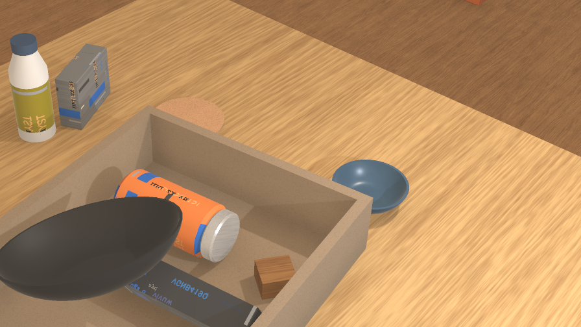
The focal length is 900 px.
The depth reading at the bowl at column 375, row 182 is 42.8 inches.
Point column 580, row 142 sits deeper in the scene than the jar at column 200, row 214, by 56.6 inches.
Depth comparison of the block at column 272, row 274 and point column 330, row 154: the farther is point column 330, row 154.
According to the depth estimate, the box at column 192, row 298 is 34.1 inches from the camera.
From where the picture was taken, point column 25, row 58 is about 41.6 inches away.
